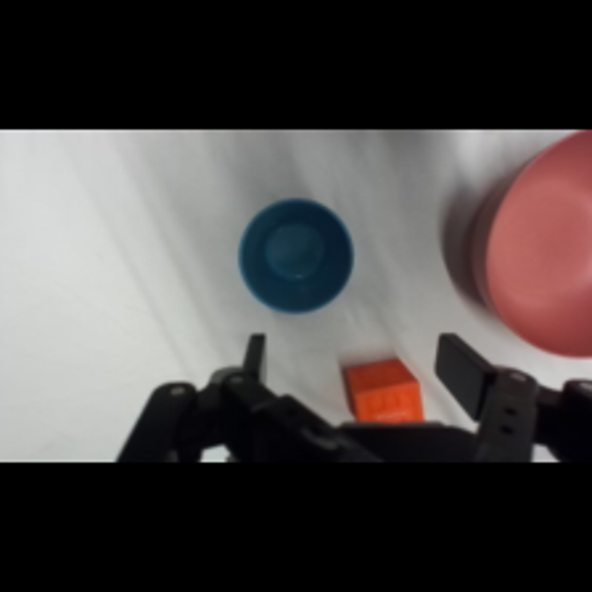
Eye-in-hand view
the on-screen vertical direction for getting the orange cube located at (x=384, y=392) to the blue cup is up
Sliding the orange cube located at (x=384, y=392) over to the pink bowl located at (x=532, y=247) would move it in the image in this vertical direction: up.
Horizontal move in the image needed to bring the orange cube located at (x=384, y=392) to the pink bowl located at (x=532, y=247): right.
Taking the pink bowl located at (x=532, y=247) as reference, the blue cup appears on the left side in the photo.
